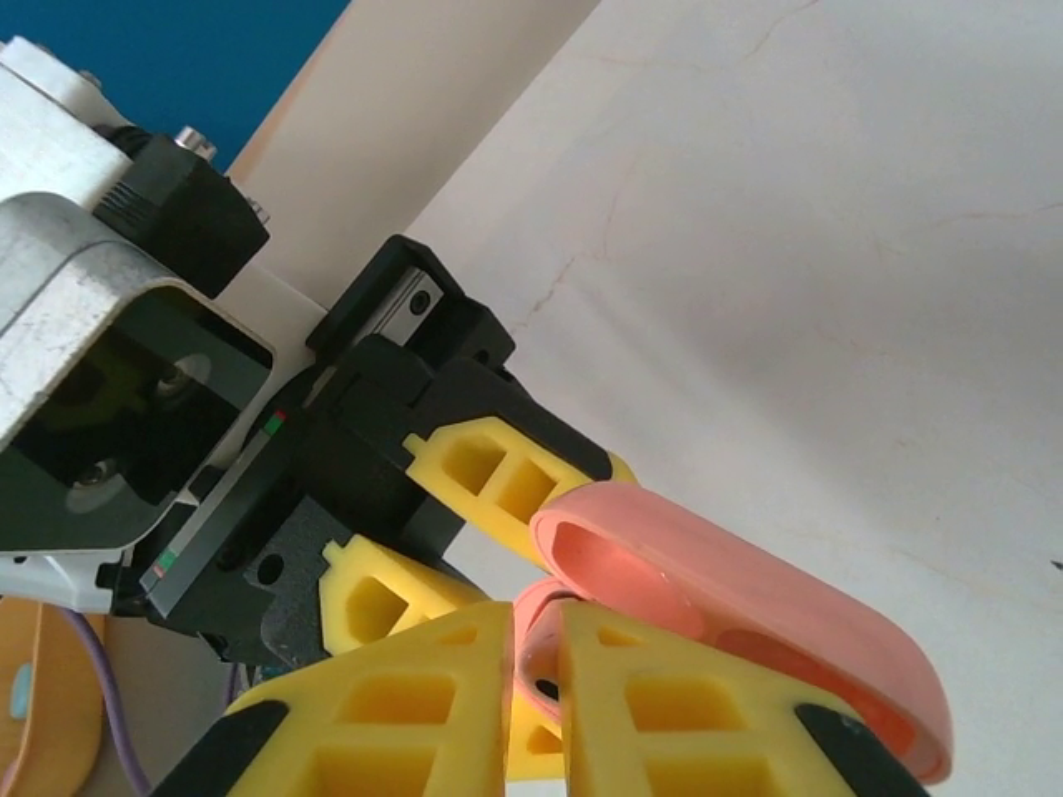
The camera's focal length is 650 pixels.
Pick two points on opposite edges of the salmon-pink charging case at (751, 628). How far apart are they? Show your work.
True size ~ 5.8 cm
Edges: (527, 590), (925, 658)
Size in pixels = sqrt((925 - 527)**2 + (658 - 590)**2) = 404 px
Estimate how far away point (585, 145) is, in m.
0.47
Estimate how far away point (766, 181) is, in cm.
36.1
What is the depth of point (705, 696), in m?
0.07
